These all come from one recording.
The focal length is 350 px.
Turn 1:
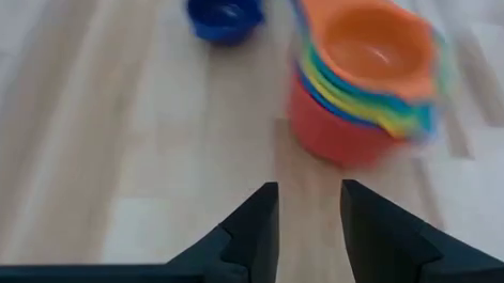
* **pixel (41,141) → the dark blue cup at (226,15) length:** 15 cm
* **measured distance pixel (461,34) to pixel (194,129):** 24 cm
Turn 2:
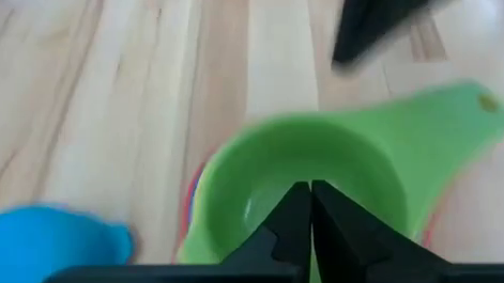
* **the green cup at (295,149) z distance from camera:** 14 cm
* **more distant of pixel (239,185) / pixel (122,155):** pixel (122,155)
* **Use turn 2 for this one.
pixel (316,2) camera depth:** 25 cm
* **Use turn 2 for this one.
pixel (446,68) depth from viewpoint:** 21 cm
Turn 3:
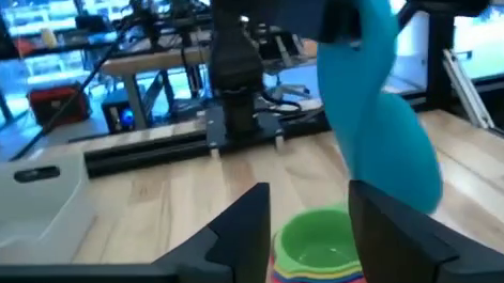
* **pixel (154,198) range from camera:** 47 cm
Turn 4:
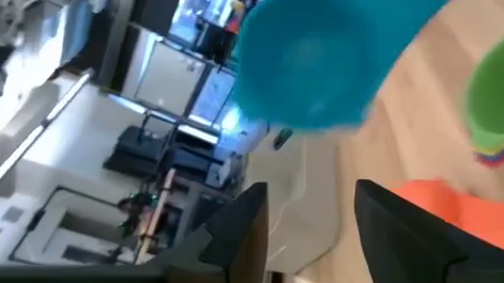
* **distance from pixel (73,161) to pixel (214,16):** 234 cm
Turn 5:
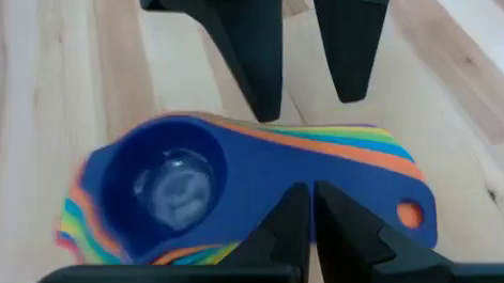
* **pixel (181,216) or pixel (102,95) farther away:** pixel (102,95)
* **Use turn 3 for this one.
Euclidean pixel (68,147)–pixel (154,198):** 32 cm
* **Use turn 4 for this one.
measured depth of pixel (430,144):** 31 cm
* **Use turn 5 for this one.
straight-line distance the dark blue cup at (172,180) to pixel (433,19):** 22 cm
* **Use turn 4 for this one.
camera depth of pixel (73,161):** 411 cm
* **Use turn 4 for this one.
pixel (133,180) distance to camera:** 424 cm
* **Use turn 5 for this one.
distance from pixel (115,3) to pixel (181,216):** 25 cm
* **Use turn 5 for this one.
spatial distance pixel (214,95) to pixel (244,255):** 19 cm
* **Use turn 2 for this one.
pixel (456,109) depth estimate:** 13 cm
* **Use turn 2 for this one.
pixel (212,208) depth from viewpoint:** 12 cm
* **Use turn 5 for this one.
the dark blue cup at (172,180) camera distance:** 14 cm
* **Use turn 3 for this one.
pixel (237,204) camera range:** 9 cm
